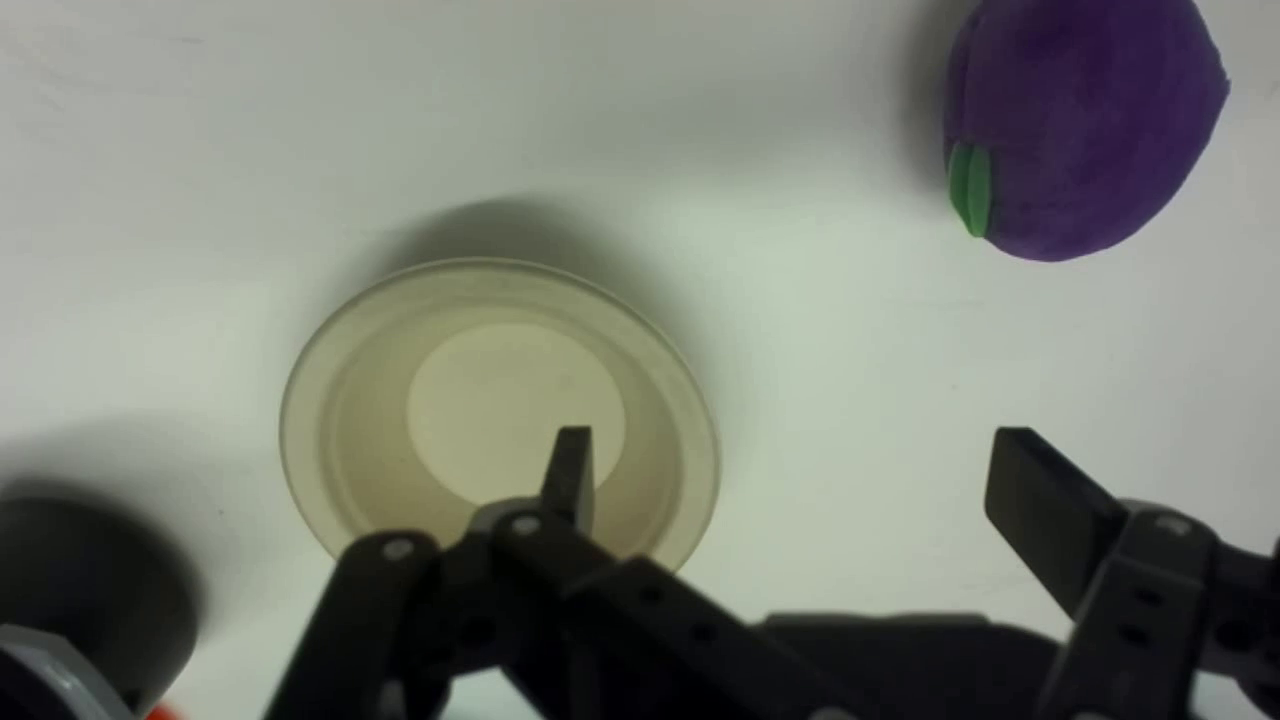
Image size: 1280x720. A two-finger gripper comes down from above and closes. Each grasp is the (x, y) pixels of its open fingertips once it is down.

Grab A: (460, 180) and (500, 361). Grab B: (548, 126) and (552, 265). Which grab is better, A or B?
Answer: A

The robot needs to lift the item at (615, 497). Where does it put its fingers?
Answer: [[491, 204], [506, 344]]

